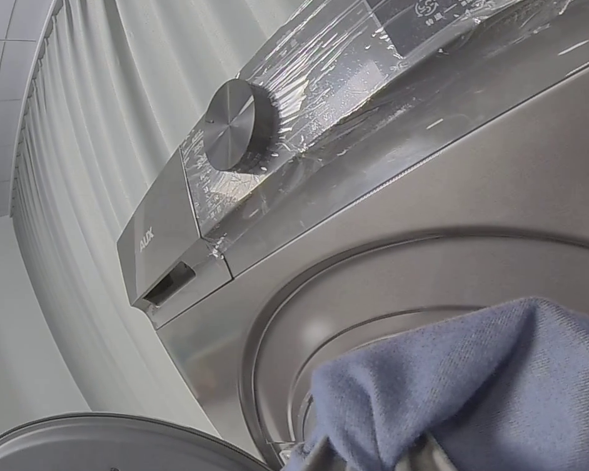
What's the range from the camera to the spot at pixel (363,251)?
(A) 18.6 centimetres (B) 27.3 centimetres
(A) 18.6 centimetres
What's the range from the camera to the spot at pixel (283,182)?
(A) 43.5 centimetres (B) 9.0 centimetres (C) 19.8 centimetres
(C) 19.8 centimetres
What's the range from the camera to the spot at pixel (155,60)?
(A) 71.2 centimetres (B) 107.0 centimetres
(B) 107.0 centimetres
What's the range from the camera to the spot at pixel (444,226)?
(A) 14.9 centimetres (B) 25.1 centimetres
(A) 14.9 centimetres
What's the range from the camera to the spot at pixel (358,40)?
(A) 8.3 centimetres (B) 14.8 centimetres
(B) 14.8 centimetres
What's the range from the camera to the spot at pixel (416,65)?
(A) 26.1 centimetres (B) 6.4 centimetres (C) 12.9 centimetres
(C) 12.9 centimetres
